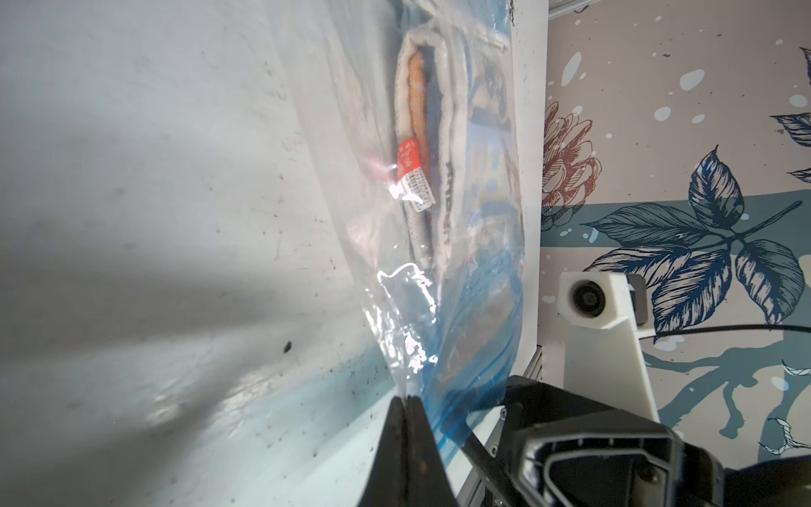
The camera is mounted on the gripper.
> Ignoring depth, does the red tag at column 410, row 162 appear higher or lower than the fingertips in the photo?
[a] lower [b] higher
[b] higher
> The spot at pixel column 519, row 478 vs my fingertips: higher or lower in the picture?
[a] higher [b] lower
[b] lower
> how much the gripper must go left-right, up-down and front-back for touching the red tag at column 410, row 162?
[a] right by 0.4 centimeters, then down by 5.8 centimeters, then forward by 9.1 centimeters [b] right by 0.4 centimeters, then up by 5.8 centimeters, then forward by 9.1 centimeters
[b] right by 0.4 centimeters, then up by 5.8 centimeters, then forward by 9.1 centimeters
